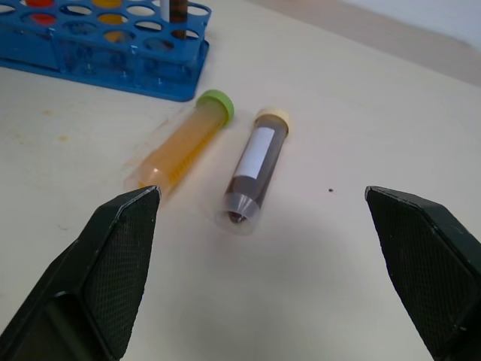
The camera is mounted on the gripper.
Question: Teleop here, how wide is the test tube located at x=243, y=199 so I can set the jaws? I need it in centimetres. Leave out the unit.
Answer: 2.8

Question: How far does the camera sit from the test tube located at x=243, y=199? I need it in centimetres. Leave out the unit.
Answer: 20.3

